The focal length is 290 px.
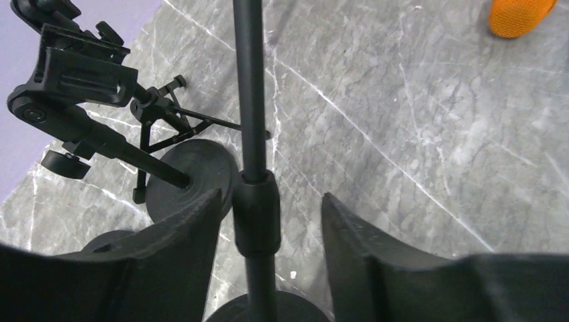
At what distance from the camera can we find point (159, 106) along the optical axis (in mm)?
289

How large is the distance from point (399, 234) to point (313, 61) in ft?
0.730

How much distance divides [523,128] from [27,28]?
1.978 ft

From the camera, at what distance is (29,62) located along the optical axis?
412 millimetres

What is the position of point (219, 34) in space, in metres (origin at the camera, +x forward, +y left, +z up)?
(0.431, 0.096, 0.192)

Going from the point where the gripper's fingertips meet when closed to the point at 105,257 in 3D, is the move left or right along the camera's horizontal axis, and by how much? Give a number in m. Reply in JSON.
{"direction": "left", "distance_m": 0.032}

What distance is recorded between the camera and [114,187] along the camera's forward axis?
0.379 m

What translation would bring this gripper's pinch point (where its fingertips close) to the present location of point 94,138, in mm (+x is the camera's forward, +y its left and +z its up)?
(60, 131, 35)

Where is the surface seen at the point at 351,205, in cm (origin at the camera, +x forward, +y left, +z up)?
(27.3, -6.4, -4.0)

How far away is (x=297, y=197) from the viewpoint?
0.963 feet

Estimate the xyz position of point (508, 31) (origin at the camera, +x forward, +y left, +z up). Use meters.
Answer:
(0.276, -0.217, 0.126)

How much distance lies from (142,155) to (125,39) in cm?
34.5

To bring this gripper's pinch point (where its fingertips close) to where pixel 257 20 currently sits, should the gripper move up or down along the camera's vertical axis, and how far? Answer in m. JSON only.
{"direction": "up", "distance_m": 0.072}

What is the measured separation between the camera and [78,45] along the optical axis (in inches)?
6.67

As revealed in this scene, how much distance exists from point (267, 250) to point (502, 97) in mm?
267

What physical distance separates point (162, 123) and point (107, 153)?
7.10 inches

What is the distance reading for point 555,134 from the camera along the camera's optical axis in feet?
0.794

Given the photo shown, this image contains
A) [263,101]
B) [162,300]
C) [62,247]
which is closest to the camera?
[162,300]

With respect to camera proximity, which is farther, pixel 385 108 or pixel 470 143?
pixel 385 108

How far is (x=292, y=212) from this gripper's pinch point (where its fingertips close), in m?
0.144

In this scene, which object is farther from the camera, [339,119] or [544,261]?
[339,119]

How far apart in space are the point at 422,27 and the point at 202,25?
12.50 inches

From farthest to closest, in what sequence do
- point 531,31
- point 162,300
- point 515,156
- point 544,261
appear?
point 531,31 → point 515,156 → point 162,300 → point 544,261

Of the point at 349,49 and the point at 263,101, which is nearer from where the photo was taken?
the point at 263,101

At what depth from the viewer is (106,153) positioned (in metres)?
0.223

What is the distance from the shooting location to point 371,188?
0.274 m

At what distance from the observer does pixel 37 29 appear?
7.90 inches
